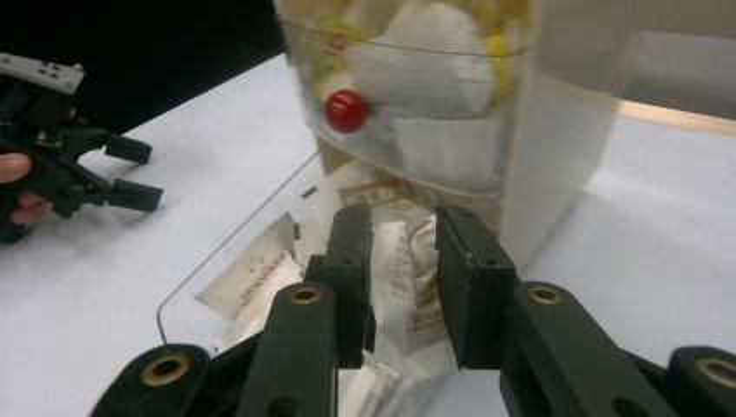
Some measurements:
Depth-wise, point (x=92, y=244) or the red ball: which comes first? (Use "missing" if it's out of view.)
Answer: The red ball
